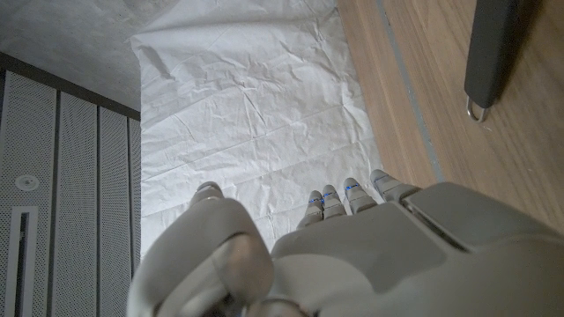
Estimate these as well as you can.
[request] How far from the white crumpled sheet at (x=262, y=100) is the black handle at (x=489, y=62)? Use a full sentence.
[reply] The Euclidean distance from the black handle at (x=489, y=62) to the white crumpled sheet at (x=262, y=100) measures 0.575 m.
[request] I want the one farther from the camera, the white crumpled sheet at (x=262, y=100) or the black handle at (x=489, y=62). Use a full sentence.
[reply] Between the white crumpled sheet at (x=262, y=100) and the black handle at (x=489, y=62), the greater distance from the camera belongs to the white crumpled sheet.
